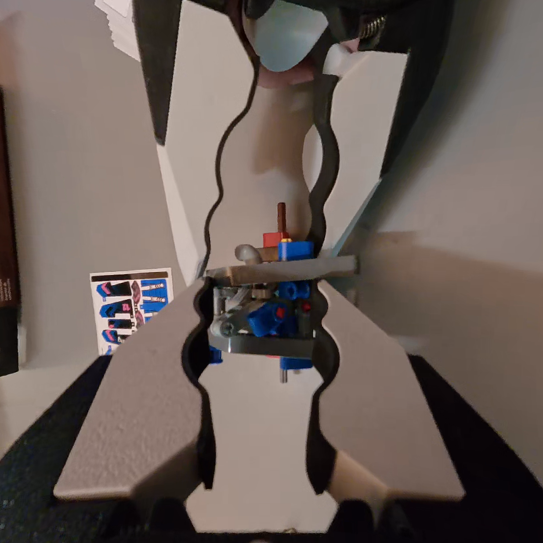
Input: Estimate how far from the lens the point at x=403, y=215 is. Tell me briefly.
Output: Maybe 0.188 metres.
Input: Estimate how far from the lens the point at x=184, y=186 is. Tell me briefly.
Output: Maybe 0.136 metres.
Input: Estimate how far from the lens the point at x=113, y=339 is. Tell me briefly.
Output: Maybe 0.280 metres.
Input: Estimate how far from the lens the point at x=30, y=332 is. Tell me briefly.
Output: Maybe 0.326 metres.
Input: Estimate how far from the lens the point at x=384, y=500 is. Tell me briefly.
Output: Maybe 0.058 metres.
Input: Estimate how far from the lens the point at x=299, y=323 is. Tell me briefly.
Output: Maybe 0.151 metres.
